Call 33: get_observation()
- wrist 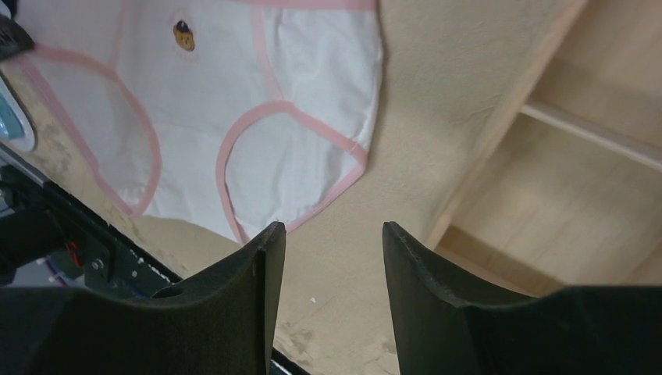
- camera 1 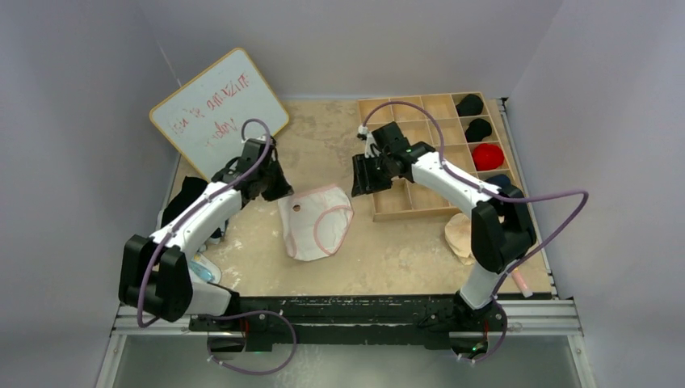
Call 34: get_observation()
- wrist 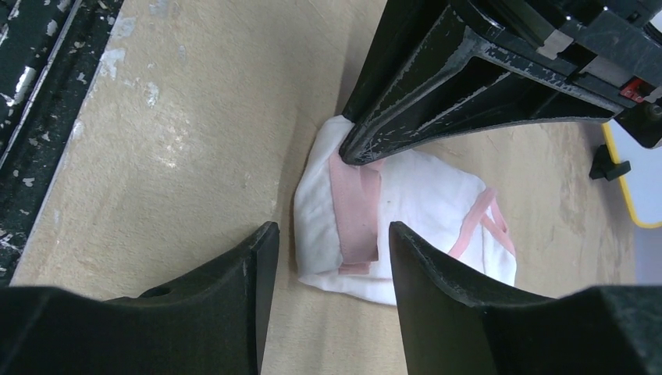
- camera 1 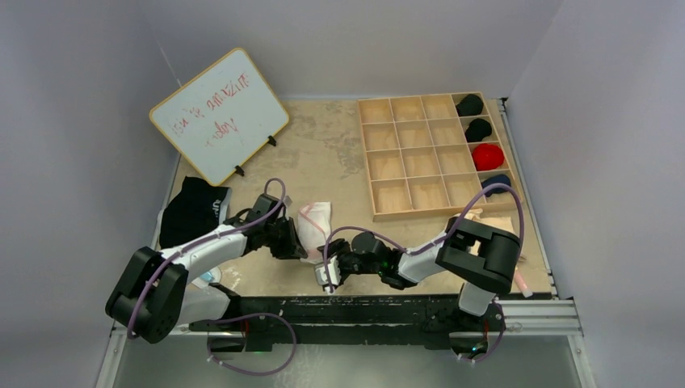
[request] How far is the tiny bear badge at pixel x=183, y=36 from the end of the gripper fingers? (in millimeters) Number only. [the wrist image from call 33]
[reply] 213
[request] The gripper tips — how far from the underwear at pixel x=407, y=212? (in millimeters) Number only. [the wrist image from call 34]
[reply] 59
